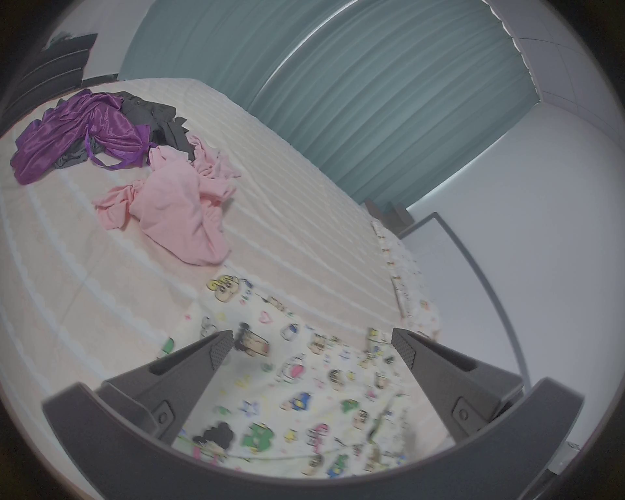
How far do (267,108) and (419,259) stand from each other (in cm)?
163.3

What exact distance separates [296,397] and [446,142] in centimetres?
188.8

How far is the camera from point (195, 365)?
56 millimetres

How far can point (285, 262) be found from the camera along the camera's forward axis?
383 millimetres

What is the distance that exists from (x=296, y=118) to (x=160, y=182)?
128.4 centimetres

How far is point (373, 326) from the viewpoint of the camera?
0.48 metres

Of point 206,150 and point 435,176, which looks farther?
point 435,176

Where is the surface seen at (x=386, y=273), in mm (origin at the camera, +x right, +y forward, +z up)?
(388, 813, -122)

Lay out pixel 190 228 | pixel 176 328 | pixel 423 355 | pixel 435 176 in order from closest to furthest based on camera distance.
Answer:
pixel 423 355 < pixel 176 328 < pixel 190 228 < pixel 435 176

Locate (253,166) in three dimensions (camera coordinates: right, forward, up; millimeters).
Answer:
(-193, 518, 280)

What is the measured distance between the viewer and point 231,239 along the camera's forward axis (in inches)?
12.37

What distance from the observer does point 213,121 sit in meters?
0.51

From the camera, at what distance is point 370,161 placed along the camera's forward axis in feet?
4.27

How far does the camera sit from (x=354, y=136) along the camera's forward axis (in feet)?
3.81

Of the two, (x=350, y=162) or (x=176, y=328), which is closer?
(x=176, y=328)

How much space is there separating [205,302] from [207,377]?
0.583ft

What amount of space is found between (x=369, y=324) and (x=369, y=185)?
4.421 feet

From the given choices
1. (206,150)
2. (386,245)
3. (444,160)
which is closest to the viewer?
(206,150)

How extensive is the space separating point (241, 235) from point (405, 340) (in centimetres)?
33.4

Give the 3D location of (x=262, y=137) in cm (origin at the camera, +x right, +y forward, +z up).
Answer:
(-23.9, 72.8, 55.6)

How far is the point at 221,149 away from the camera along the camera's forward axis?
0.45 meters

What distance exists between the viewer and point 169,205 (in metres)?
0.19

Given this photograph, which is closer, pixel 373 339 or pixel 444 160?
pixel 373 339
